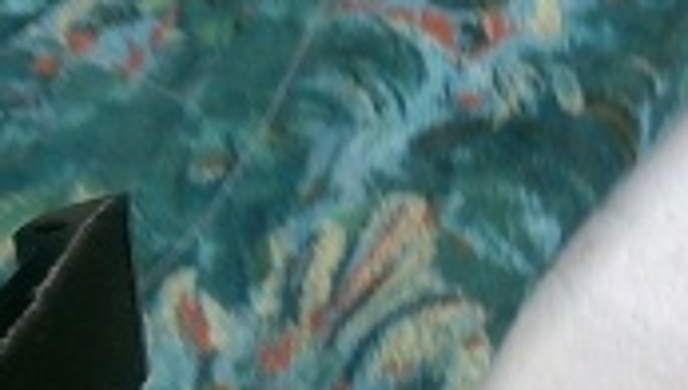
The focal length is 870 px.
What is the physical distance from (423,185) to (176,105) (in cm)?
7.1

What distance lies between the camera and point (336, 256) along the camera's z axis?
163mm

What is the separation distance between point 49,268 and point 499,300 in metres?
0.086

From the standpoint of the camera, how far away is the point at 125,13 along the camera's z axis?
24.1cm

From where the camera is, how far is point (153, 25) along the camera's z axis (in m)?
0.235

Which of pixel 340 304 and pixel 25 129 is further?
pixel 25 129

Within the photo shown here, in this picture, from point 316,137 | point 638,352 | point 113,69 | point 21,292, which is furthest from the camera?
point 113,69

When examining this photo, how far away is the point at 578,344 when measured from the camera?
15.3 centimetres

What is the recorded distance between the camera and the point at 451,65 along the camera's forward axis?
7.76 inches

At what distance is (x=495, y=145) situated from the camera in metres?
0.170

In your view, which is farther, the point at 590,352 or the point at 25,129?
the point at 25,129

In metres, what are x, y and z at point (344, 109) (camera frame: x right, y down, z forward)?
(0.000, -0.019, 0.193)

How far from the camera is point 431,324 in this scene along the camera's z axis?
0.143 metres

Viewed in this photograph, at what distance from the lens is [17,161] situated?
0.672 ft

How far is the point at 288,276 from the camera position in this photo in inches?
6.40

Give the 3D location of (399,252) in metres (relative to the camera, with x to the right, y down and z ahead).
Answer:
(0.010, 0.011, 0.158)

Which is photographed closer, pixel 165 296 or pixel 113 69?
pixel 165 296

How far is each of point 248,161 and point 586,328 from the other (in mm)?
80

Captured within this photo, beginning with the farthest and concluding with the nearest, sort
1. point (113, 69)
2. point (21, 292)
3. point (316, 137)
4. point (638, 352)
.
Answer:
point (113, 69) → point (316, 137) → point (638, 352) → point (21, 292)

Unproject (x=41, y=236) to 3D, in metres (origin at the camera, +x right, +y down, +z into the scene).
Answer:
(-0.032, 0.005, 0.092)

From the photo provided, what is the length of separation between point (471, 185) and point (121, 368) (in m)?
0.085

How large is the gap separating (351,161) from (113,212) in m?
0.086

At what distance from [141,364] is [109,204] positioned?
23 mm
